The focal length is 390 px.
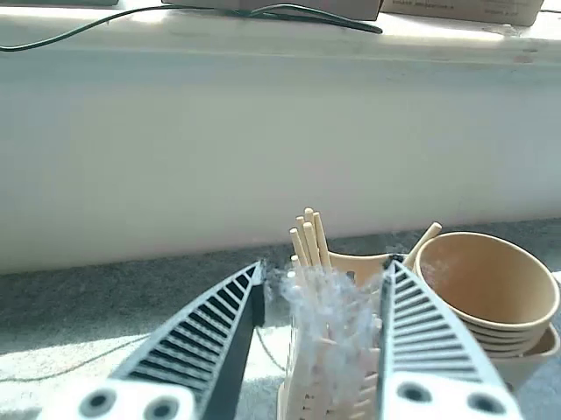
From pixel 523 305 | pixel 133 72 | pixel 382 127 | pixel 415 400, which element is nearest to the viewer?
pixel 415 400

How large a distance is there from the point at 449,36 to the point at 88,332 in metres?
0.441

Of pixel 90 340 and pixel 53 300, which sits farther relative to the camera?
pixel 53 300

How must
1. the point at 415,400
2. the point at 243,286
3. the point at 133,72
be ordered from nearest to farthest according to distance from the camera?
the point at 415,400 → the point at 243,286 → the point at 133,72

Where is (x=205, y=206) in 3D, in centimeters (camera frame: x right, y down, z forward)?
(-8.6, -0.4, 45.5)

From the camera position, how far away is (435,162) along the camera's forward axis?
49.8 cm

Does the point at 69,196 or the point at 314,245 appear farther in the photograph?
the point at 69,196

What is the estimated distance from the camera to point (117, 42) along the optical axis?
29.6 centimetres

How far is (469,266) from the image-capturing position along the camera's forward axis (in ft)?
0.844

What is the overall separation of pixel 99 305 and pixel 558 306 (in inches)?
15.55

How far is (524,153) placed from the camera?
52.5cm

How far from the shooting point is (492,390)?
7.5 cm

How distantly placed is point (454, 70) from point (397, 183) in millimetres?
146

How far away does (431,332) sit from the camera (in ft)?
0.306

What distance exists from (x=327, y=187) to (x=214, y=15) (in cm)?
24.1

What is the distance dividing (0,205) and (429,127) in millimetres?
467

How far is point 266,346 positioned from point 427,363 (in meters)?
0.323

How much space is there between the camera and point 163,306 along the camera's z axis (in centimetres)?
41.8

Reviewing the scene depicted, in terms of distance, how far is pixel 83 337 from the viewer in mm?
380

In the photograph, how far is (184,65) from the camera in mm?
352

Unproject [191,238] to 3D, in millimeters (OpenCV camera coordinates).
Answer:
(-107, 35, 478)

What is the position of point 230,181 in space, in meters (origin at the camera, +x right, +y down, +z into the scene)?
(-0.056, -0.031, 0.442)

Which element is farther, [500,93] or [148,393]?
[500,93]
